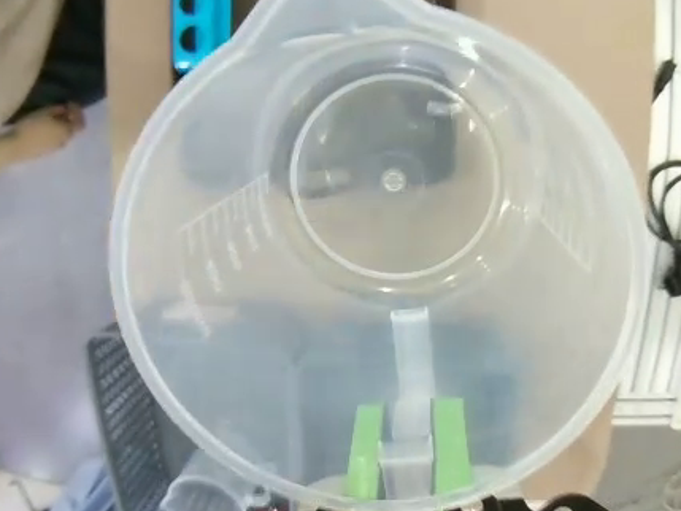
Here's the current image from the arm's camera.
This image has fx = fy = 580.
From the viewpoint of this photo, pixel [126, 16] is 58.1 cm away.
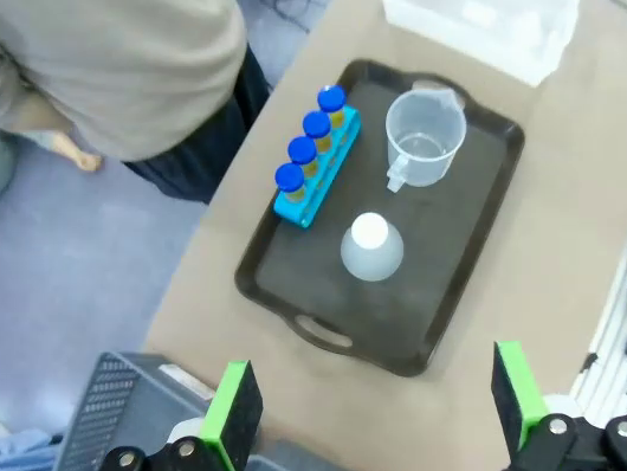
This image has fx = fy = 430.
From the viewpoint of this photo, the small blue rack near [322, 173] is 55.7 cm away.
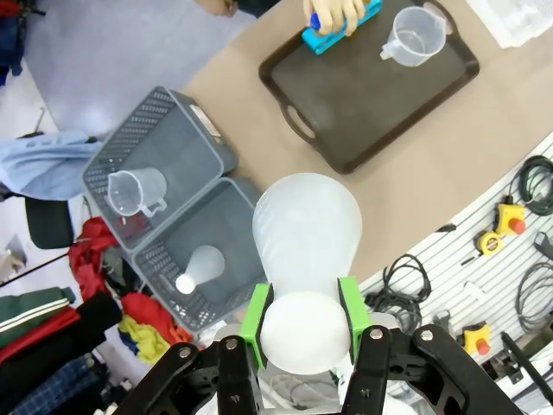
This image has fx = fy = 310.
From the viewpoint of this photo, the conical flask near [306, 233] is 17.1 cm away.
